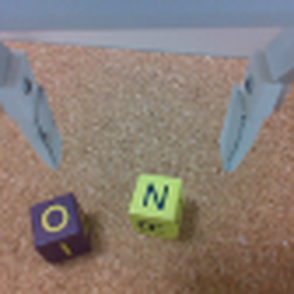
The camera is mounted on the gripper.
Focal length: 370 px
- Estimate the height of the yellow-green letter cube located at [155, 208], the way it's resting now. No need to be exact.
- About 3 centimeters.
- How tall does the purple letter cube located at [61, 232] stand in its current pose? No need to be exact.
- About 3 centimeters.
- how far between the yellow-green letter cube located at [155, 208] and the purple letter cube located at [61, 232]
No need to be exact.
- About 7 centimeters.
